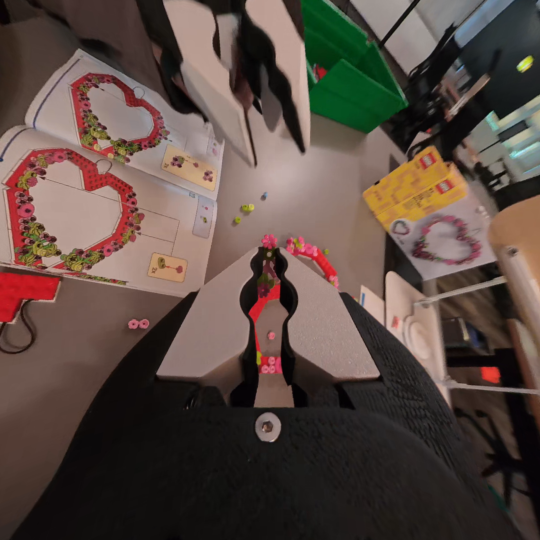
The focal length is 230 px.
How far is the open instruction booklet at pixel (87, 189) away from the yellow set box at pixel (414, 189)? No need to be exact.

0.49 meters or so.

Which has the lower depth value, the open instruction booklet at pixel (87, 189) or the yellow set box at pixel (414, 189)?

The open instruction booklet is closer to the camera.

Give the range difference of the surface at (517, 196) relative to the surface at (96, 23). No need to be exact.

Roughly 2.87 meters farther from the camera.

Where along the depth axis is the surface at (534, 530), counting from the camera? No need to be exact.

That's 1.87 meters.

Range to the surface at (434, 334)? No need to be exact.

Depth: 0.45 meters.

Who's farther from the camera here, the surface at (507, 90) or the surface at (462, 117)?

The surface at (507, 90) is further away.

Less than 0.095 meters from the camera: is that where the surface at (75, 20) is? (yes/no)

no

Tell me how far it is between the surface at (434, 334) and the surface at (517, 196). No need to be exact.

~4.19 meters

